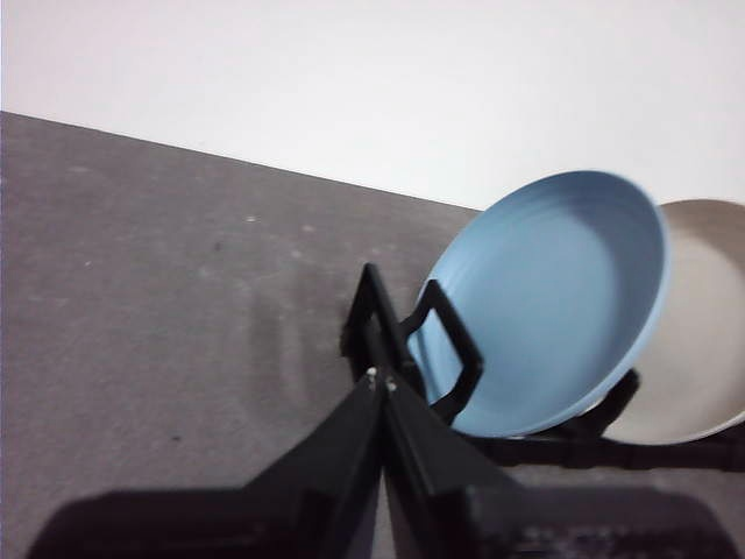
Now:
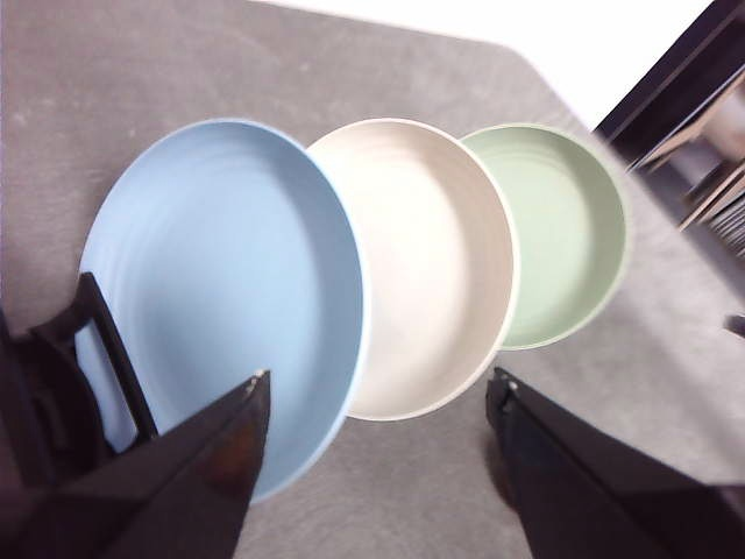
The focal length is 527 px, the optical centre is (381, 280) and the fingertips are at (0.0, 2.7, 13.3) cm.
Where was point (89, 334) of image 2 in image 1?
[429, 321]
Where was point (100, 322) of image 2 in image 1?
[441, 308]
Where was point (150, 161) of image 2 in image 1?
[480, 223]
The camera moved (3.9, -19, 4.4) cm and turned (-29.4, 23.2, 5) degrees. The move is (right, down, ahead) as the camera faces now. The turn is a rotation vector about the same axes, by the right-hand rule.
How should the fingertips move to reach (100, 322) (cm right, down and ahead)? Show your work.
In image 1: (441, 308)
Lens distortion: small
Corrected for the turn = (441, 308) rotated by (29.4, -23.2, -5) degrees = (201, 14)
Parallax in y = 14 − 322 = -308 px
Pixels from centre = 14 − 280 = -266 px
Depth = (focal length × move down − pixels from centre × move ahead) ÷ parallax = (527 × (-19) − (-266) × 4.4) ÷ (-308) = (-10013 − (-1170.4)) ÷ (-308) = -8842.6 ÷ (-308) = 28.7 cm
Right of the camera ≈ -15.1 cm
Down from the camera ≈ 2.3 cm
From the fingertips = (right, down, depth) − fingertips = (-15.1, 2.3, 28.7) − (0.0, 2.7, 13.3) = (-15.1, -0.4, 15.4) cm
Between the fingers? no
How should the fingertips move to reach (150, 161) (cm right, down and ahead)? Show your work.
In image 1: (480, 223)
Lens distortion: small
Corrected for the turn = (480, 223) rotated by (29.4, -23.2, -5) degrees = (235, -104)
Parallax in y = -104 − 161 = -265 px
Pixels from centre = -104 − 280 = -384 px
Depth = (focal length × move down − pixels from centre × move ahead) ÷ parallax = (527 × (-19) − (-384) × 4.4) ÷ (-265) = (-10013 − (-1689.6)) ÷ (-265) = -8323.4 ÷ (-265) = 31.4 cm
Right of the camera ≈ -13.6 cm
Down from the camera ≈ -7.0 cm
From the fingertips = (right, down, depth) − fingertips = (-13.6, -7.0, 31.4) − (0.0, 2.7, 13.3) = (-13.6, -9.7, 18.1) cm
Between the fingers? no
